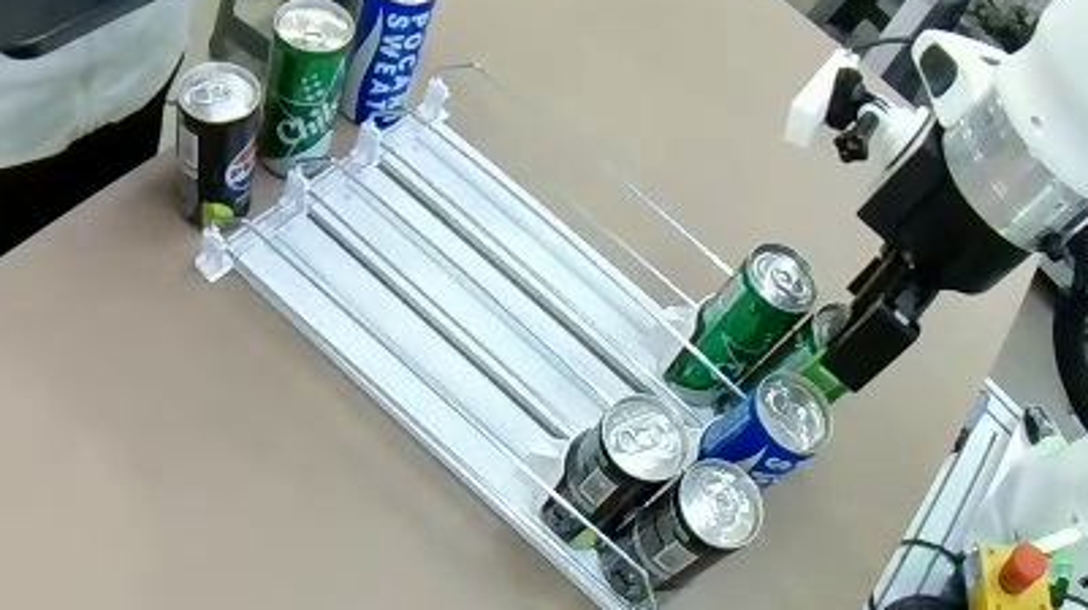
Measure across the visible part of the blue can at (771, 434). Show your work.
Actual size: about 4.9 cm
Opposite edges: (741, 401), (799, 466)
Apparent size = sqrt((799 - 741)^2 + (466 - 401)^2) = 87 px
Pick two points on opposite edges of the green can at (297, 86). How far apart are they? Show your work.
Actual size: about 4.7 cm
Opposite edges: (269, 83), (339, 91)
Apparent size = sqrt((339 - 269)^2 + (91 - 83)^2) = 70 px
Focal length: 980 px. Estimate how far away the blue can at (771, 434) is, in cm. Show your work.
Depth = focal length * actual size / apparent size = 980 * 4.9 / 87 = 55.2 cm
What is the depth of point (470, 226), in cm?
70.9
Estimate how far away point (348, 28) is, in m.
0.602
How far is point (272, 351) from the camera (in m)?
0.632
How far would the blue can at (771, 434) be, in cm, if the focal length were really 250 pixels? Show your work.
Depth = focal length * actual size / apparent size = 250 * 4.9 / 87 = 14.1 cm
